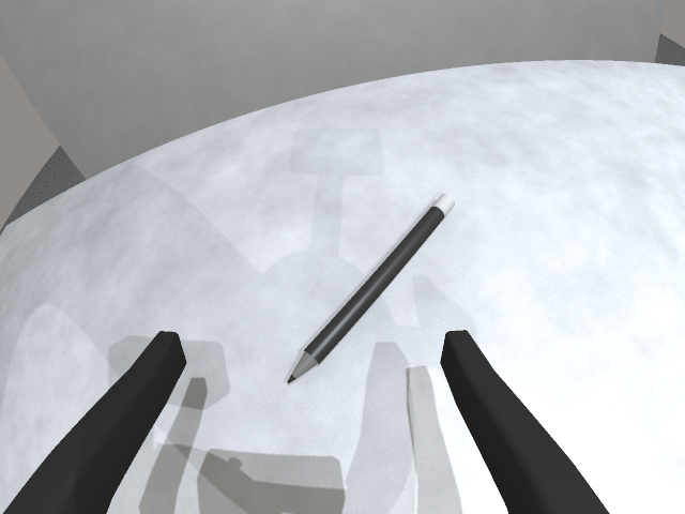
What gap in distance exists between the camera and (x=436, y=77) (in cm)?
31.8

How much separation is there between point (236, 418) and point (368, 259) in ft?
0.36

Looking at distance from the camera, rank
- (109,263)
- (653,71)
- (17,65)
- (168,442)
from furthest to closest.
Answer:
(17,65), (653,71), (109,263), (168,442)

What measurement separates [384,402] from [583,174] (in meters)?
0.20

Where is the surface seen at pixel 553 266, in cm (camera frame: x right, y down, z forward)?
(11.4, 0.5, 16.4)

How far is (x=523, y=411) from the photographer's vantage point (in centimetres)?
7.6

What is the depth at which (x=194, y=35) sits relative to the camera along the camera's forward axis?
18.61 inches

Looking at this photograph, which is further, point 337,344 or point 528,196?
point 528,196

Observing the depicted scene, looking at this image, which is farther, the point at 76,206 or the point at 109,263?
the point at 76,206

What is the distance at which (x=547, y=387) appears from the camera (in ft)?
0.42

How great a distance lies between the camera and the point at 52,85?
18.35 inches

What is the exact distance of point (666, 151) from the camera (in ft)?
0.63

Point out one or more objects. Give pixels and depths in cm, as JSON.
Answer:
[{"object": "pen", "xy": [373, 287], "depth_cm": 17.1}]

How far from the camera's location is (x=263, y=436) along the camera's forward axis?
14.5 cm

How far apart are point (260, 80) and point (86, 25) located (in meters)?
0.36

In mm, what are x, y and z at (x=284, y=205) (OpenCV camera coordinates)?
(-41, -37, 240)

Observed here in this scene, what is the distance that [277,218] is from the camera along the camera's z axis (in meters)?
0.23
